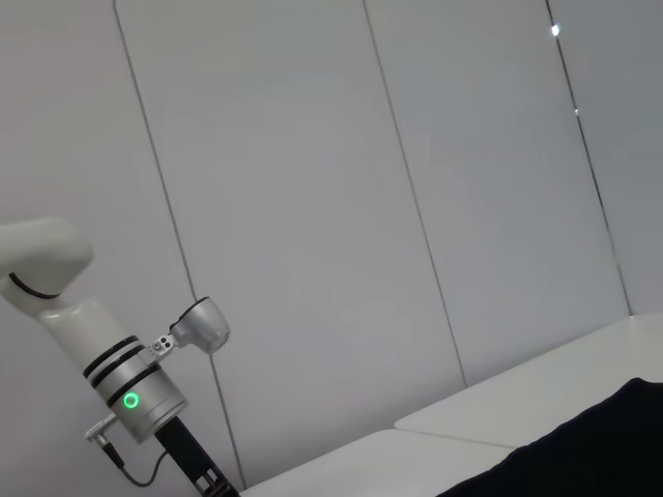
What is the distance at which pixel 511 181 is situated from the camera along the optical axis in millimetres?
1119

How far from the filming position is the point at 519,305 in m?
1.094

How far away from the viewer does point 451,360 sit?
1.024 metres

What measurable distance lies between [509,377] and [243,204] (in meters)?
0.489

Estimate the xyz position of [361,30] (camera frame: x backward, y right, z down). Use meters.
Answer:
(-1.034, 0.039, -0.361)

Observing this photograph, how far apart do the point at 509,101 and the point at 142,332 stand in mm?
744

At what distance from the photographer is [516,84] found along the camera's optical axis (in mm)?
1144

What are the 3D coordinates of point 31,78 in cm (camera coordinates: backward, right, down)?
(-81.9, -39.5, -22.3)

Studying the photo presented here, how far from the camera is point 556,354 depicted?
3.449ft

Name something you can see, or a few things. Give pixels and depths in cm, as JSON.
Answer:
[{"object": "grey panelled wall", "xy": [363, 207], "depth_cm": 99.5}]

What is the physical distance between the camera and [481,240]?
1.081 m

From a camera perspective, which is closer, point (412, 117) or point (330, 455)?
point (330, 455)

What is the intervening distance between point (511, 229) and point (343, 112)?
1.196 feet

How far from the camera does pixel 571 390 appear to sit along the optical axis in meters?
0.830

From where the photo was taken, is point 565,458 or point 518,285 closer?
point 565,458

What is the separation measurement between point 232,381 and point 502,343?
0.473 meters

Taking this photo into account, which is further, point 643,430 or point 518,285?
point 518,285

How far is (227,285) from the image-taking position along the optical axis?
2.904ft
